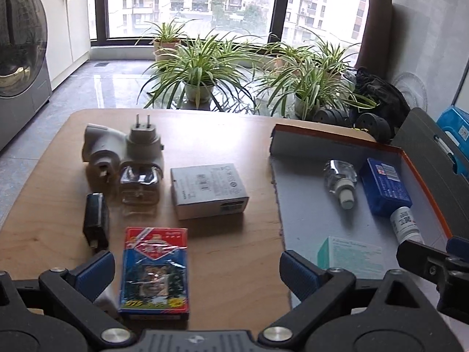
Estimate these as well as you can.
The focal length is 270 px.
What would you say the width of the card pack at pixel <155, 273> is? Use cm.
Answer:
5.6 cm
From this vantage point, how far off is the bench at pixel <229, 131>? Use cm.
Answer:
41.7 cm
